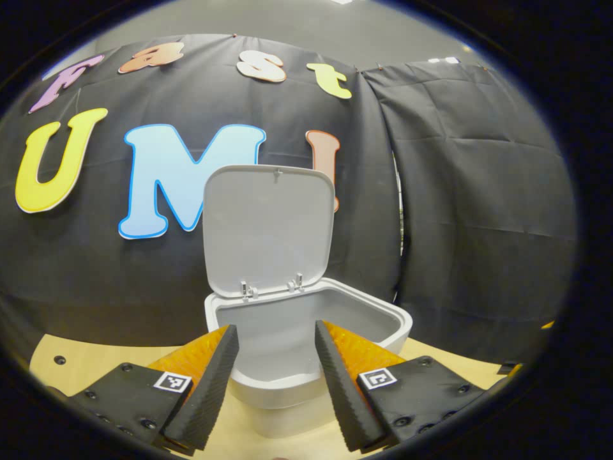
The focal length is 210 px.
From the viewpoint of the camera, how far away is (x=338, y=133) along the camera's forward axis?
74.0cm

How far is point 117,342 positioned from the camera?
30.5 centimetres

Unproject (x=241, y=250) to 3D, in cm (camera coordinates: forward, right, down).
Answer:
(26.9, -9.0, 3.2)

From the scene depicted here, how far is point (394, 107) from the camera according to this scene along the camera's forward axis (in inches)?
32.21

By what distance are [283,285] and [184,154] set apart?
1.348 feet

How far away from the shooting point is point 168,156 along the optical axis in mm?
375

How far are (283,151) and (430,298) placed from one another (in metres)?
0.83

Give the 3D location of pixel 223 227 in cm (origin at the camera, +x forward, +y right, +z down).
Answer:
(25.2, -10.8, -0.5)

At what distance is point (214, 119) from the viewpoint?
0.44 m

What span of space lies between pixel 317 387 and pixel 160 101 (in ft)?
2.31

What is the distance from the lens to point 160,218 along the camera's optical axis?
384mm

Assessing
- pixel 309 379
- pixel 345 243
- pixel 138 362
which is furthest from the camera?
pixel 345 243

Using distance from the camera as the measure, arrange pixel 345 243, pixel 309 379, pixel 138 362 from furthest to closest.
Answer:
pixel 345 243
pixel 138 362
pixel 309 379

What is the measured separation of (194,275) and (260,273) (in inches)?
10.54

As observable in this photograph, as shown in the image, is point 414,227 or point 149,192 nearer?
point 149,192

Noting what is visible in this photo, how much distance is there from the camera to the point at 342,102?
745mm

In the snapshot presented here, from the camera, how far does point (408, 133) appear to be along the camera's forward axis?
78.7 centimetres

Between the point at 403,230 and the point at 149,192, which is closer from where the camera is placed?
the point at 149,192

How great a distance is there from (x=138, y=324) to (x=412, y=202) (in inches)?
43.29

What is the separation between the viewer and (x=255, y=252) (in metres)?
0.28

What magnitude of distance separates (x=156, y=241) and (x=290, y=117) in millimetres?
583

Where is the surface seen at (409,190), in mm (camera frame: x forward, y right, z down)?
(810, 462, -199)
